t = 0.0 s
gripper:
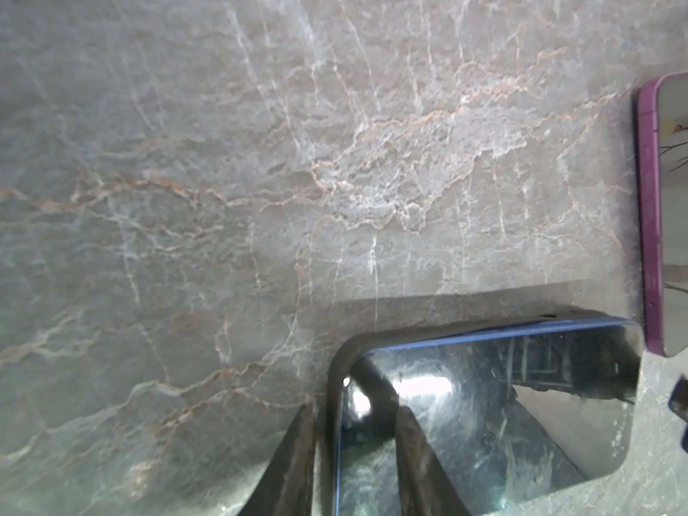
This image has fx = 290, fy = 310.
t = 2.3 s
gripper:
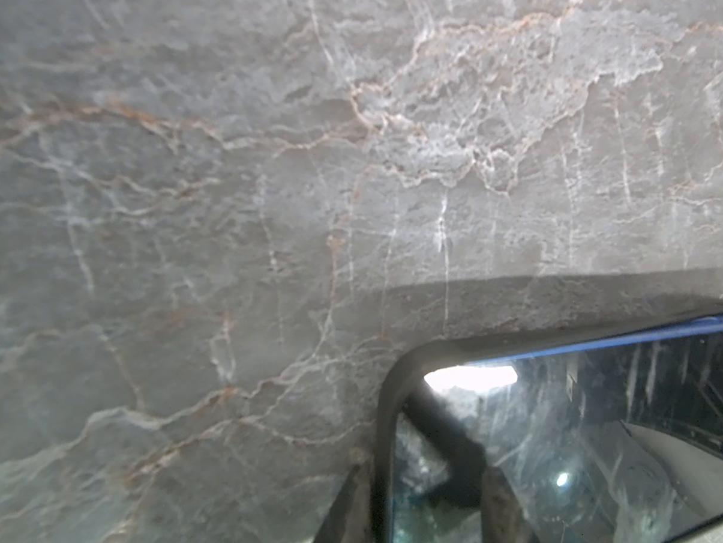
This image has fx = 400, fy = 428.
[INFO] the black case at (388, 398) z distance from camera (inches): 4
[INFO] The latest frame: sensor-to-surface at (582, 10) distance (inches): 4
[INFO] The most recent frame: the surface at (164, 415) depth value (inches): 4
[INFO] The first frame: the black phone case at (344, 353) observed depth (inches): 4
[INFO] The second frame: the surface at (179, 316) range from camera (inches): 3
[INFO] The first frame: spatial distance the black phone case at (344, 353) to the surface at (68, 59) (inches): 4
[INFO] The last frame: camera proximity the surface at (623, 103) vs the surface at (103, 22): surface at (103, 22)
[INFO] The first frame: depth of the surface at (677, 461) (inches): 7
